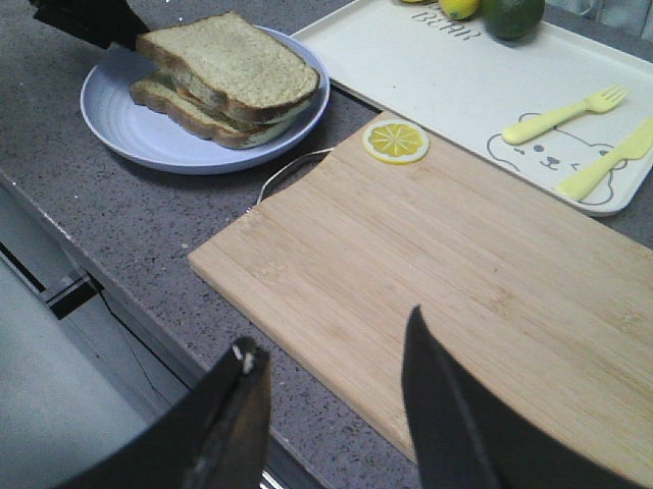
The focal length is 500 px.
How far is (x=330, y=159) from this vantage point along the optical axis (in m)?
0.432

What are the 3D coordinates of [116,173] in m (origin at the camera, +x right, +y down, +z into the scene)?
(-0.178, -0.051, 0.436)

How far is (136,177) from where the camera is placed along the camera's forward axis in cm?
43.4

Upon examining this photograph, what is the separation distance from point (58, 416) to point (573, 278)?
117.5 cm

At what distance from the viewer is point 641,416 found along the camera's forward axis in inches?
11.63

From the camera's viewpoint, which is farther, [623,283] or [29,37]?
[29,37]

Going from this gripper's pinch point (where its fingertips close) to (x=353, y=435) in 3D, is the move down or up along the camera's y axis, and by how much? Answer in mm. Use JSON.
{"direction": "down", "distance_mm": 89}

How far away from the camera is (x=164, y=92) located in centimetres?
47.3

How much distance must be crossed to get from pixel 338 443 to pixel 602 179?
0.324 m

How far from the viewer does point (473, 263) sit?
14.33 inches

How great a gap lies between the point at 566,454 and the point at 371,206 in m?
0.333

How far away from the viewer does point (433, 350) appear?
0.103 metres

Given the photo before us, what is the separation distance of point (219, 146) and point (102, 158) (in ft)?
0.337

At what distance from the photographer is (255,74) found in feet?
1.464

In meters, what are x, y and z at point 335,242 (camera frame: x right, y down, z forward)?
(0.009, 0.008, 0.372)

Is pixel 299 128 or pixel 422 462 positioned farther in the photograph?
pixel 299 128

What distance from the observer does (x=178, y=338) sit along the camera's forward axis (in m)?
0.337

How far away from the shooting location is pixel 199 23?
48.4 cm

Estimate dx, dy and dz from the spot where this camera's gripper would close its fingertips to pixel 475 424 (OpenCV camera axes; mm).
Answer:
(20, -3, -40)

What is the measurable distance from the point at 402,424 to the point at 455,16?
503 mm

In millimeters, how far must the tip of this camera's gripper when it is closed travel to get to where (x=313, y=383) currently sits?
213

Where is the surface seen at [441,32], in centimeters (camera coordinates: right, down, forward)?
(14.0, -23.8, 60.1)

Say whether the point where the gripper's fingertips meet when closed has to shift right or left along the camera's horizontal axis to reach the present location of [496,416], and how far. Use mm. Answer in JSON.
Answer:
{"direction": "right", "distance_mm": 24}

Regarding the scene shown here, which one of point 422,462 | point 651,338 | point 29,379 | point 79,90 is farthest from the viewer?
point 29,379

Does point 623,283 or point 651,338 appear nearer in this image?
point 651,338

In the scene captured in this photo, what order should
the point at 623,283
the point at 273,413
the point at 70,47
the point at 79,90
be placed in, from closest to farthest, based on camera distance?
1. the point at 273,413
2. the point at 623,283
3. the point at 79,90
4. the point at 70,47

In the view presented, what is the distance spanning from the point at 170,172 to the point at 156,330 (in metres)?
0.151
